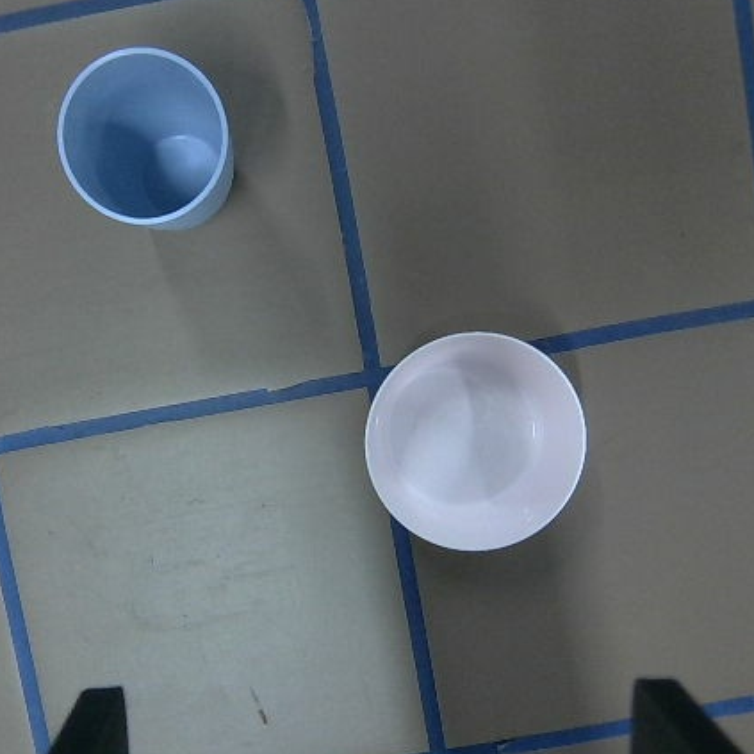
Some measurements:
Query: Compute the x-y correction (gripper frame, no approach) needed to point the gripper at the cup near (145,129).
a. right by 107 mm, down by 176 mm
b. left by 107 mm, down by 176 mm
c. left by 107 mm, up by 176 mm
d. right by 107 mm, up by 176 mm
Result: c.
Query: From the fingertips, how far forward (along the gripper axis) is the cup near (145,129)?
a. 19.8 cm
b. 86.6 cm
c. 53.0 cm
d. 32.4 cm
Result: d.
